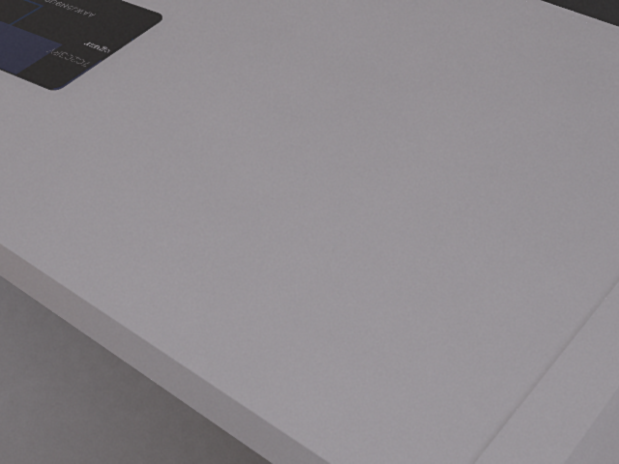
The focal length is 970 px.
est. distance the surface at <225, 165> to the surface at <112, 447>: 16 centimetres
which farther the surface at <112, 447> vs the surface at <332, 358>: The surface at <112, 447>
the surface at <455, 266> z distance from camera: 24 centimetres
far object the surface at <225, 165> vs the surface at <20, 363>: The surface at <20, 363>
